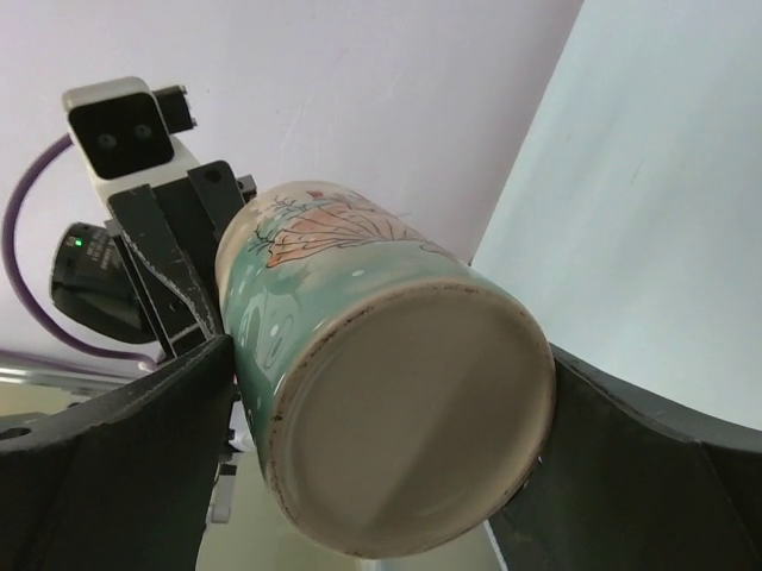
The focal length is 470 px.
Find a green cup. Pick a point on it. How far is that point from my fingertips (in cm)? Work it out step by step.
Where the fingertips would meet: at (382, 340), depth ~ 14.9 cm
Green cup: at (398, 380), depth ~ 10.3 cm
Forward = object depth - fingertip depth = 10.3 - 14.9 = -4.6 cm
Right of the fingertips ~ 0.4 cm
Down from the fingertips ~ 0.4 cm
Straight-line distance = sqrt(forward**2 + right**2 + down**2) = sqrt((-4.6)**2 + 0.4**2 + 0.4**2) = 4.6 cm
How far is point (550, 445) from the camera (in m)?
0.12
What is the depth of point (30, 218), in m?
0.67
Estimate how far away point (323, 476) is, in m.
0.11
